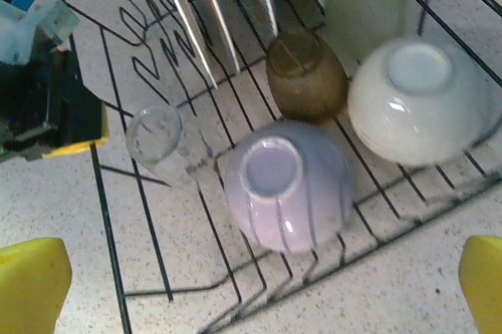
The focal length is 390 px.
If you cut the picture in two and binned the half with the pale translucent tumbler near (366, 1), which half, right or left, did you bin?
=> Right.
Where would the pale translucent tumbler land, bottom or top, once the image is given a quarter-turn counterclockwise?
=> Top.
